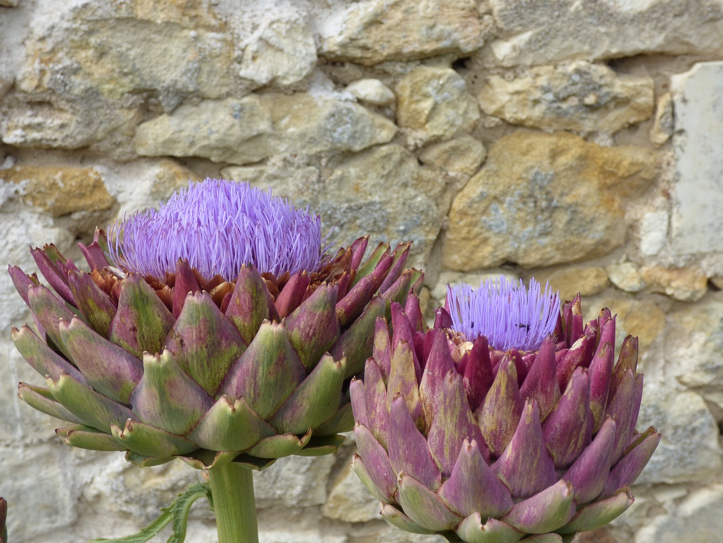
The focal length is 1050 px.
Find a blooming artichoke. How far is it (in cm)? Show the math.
Location: (206, 330)
Opposite edges: (24, 356), (417, 289)
Apparent span = sqrt((417 - 24)**2 + (356 - 289)**2) = 399 px
Physical span ~ 15.2 cm
Distance = focal length * physical span / apparent span = 1050 * 15.2 / 399 = 40.0 cm
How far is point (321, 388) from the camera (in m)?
0.39
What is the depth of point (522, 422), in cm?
35.8
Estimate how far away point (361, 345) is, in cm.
41.1
